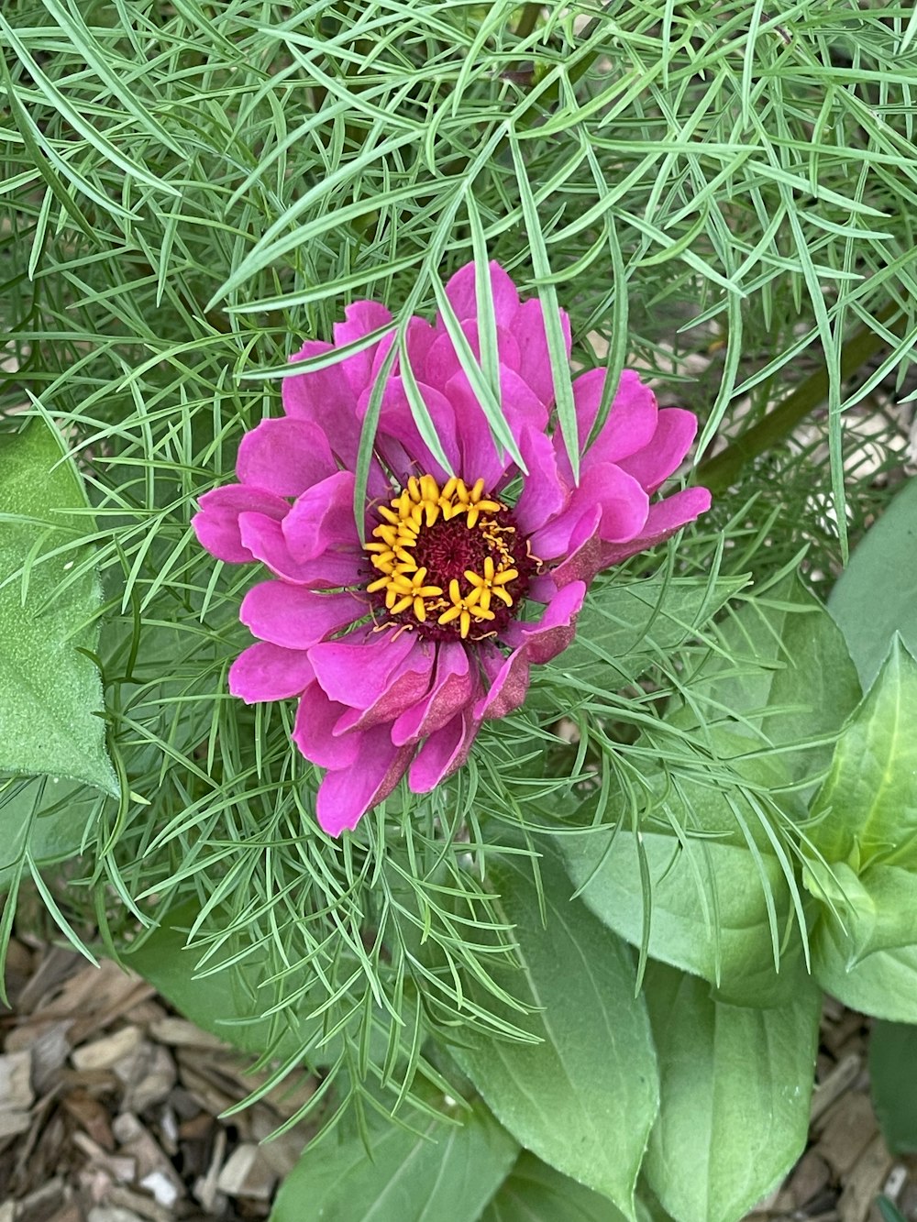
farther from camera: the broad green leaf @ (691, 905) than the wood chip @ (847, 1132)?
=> no
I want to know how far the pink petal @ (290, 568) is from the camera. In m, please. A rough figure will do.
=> I'd say 0.25 m.
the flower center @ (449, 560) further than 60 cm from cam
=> no
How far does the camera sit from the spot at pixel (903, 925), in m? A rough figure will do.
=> It's 0.30 m away.
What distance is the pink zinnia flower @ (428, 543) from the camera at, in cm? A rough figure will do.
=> Roughly 27 cm from the viewpoint.
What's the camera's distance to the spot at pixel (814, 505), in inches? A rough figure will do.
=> Estimated at 16 in.
